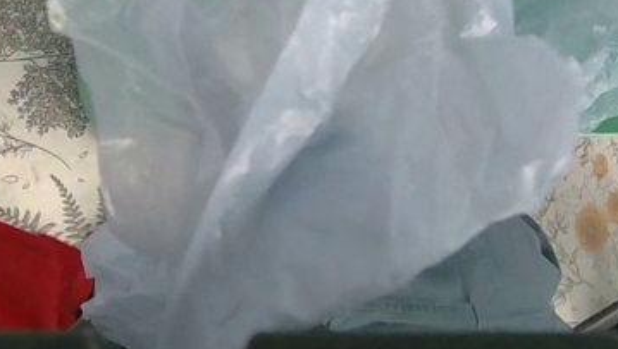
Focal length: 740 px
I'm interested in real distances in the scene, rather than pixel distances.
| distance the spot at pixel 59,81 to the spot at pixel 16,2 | 50 millimeters |
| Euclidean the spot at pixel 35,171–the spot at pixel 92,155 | 34 millimeters |
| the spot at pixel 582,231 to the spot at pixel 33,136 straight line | 452 millimeters |
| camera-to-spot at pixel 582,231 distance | 639 millimeters |
